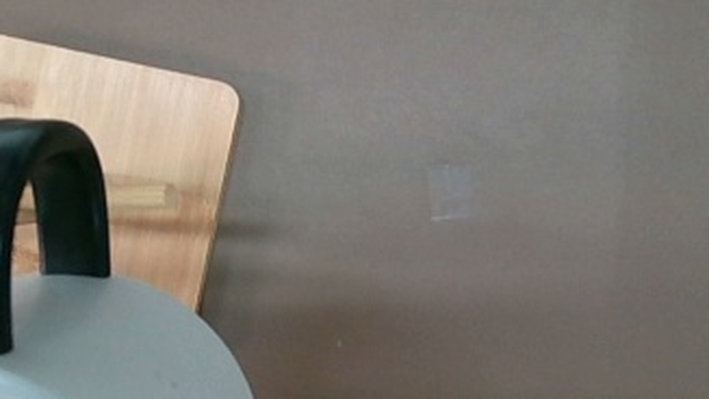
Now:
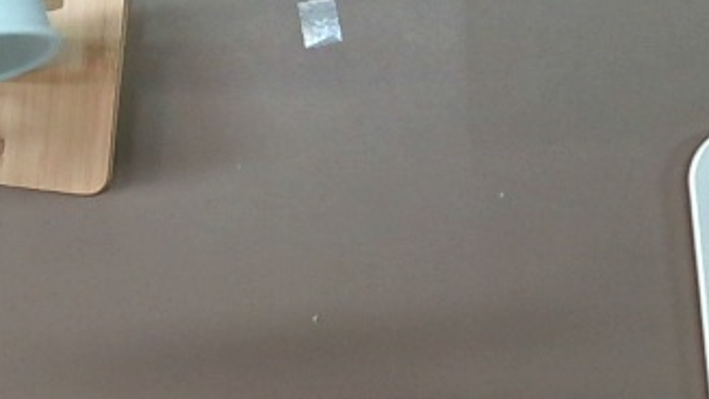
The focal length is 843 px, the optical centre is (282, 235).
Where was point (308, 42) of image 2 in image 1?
[436, 212]
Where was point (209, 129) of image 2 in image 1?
[310, 296]
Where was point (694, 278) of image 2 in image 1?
out of view
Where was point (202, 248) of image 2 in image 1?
out of view
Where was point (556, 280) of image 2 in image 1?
out of view
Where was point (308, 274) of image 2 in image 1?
out of view
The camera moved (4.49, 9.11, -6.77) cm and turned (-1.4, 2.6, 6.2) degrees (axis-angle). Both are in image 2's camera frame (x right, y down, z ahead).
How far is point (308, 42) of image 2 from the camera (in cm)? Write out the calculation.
In image 1: (436, 212)
Lens distortion: small
Without the rotation = (436, 212) rotated by (1.4, -2.6, -6.2) degrees = (393, 177)
Disparity in y = 177 − 42 = 135 px
Pixels from centre = 177 − 235 = -58 px
Depth = (focal length × move down − pixels from centre × move ahead) ÷ disparity = (843 × 9.11 − (-58) × (-6.77)) ÷ 135 = (7679.73 − 392.66) ÷ 135 = 7287.07 ÷ 135 = 54.0 cm
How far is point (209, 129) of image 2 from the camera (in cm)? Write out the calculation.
In image 1: (310, 296)
Lens distortion: small
Without the rotation = (310, 296) rotated by (1.4, -2.6, -6.2) degrees = (277, 274)
Disparity in y = 274 − 129 = 145 px
Pixels from centre = 274 − 235 = 39 px
Depth = (focal length × move down − pixels from centre × move ahead) ÷ disparity = (843 × 9.11 − 39 × (-6.77)) ÷ 145 = (7679.73 − (-264.03)) ÷ 145 = 7943.76 ÷ 145 = 54.8 cm
